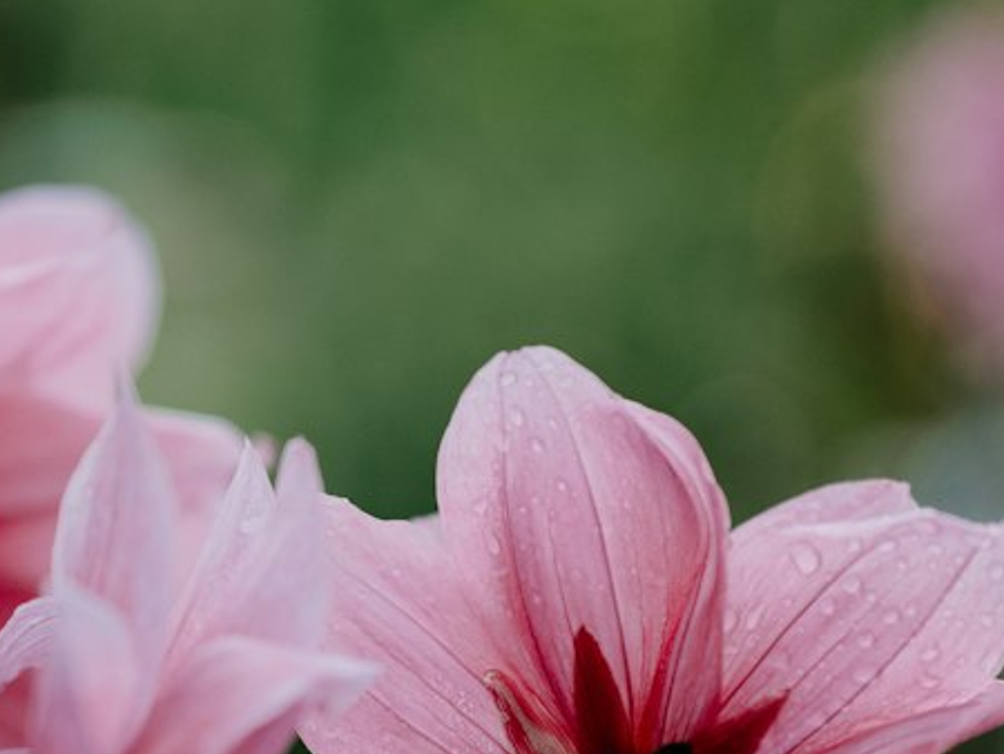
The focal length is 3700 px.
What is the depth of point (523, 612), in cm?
38.1
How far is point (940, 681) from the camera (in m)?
0.371
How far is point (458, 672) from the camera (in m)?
0.382
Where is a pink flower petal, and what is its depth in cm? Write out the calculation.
Pixel: (590, 545)
Endpoints: (503, 353), (681, 741)
Size in pixels = sqrt((681 - 503)**2 + (741 - 353)**2) = 427 px
Actual size ~ 4.4 cm
Depth = focal length * actual size / size in pixels = 3700 * 4.4 / 427 = 38.1 cm
